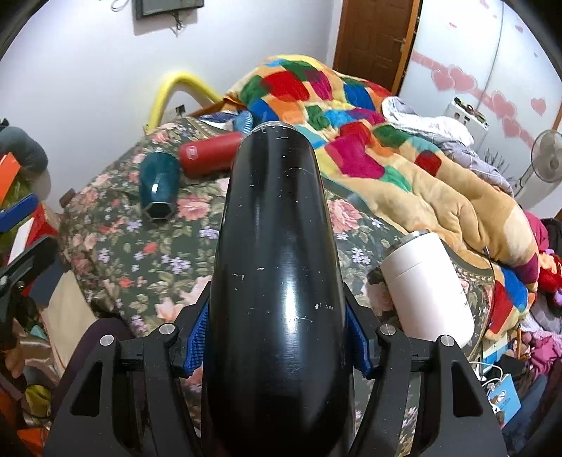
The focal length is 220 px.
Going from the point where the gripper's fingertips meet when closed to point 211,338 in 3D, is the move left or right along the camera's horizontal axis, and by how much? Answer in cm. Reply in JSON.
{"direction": "left", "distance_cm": 2.5}

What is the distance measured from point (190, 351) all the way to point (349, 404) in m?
0.064

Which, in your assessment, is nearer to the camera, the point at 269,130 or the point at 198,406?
the point at 269,130

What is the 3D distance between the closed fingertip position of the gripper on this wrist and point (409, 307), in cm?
15.9

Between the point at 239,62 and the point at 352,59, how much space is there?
5.105 feet

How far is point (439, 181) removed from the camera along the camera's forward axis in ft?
1.512

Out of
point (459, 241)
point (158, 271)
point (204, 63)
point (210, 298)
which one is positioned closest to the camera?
point (210, 298)

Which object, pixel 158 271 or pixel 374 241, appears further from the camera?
pixel 374 241

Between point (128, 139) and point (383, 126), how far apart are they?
1321 millimetres

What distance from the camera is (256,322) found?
0.068 meters

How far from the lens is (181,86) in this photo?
41.46 inches

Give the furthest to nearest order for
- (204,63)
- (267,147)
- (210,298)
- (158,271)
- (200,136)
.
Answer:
(204,63) > (200,136) > (158,271) > (267,147) > (210,298)

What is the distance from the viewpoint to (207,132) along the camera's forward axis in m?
0.624

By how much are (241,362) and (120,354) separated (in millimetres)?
47

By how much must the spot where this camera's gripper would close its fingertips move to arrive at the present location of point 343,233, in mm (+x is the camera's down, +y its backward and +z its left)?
(-35, -160, -94)

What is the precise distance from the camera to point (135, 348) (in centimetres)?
6.2

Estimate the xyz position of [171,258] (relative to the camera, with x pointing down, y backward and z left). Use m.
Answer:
(0.035, -0.270, 0.139)

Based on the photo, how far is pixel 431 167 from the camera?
513mm

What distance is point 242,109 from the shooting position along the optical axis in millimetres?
704

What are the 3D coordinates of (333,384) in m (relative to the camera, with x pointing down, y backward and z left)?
(0.054, -0.061, -0.021)

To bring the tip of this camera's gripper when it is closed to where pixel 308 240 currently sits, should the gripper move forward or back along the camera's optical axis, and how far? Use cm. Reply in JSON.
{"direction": "back", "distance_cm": 4.5}

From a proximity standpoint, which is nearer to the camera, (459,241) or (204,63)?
(459,241)

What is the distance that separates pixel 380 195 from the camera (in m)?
0.440

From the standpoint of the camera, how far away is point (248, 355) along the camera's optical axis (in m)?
0.063

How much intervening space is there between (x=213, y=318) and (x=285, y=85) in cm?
75.5

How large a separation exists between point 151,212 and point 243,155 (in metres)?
0.225

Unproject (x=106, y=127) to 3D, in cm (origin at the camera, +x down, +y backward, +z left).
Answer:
(-58.2, -82.6, 92.6)
